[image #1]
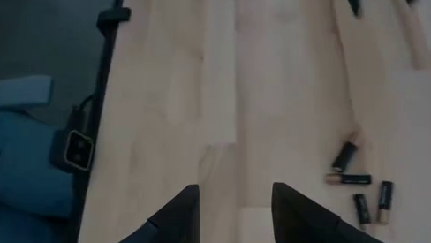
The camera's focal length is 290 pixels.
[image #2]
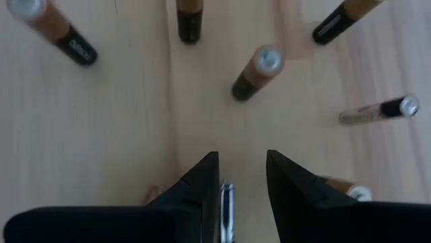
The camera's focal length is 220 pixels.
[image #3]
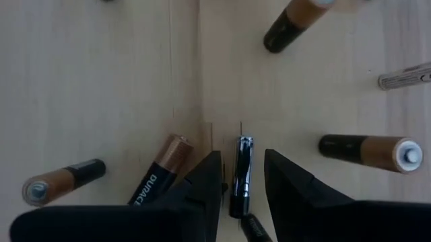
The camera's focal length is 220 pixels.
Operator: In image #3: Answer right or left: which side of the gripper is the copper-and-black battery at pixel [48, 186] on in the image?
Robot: left
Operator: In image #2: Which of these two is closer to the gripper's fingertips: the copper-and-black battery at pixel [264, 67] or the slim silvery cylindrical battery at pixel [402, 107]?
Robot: copper-and-black battery
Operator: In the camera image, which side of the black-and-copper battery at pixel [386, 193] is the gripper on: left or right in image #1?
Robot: left
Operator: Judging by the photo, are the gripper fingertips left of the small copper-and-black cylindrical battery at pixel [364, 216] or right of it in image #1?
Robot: left
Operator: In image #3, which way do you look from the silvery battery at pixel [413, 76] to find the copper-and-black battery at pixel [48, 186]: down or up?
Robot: down
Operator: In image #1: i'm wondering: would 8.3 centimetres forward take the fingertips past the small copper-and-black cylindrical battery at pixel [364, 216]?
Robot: no
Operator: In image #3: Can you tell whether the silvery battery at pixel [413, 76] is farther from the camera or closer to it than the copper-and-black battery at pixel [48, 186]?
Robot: farther
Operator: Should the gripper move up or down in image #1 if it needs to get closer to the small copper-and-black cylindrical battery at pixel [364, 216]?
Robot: down
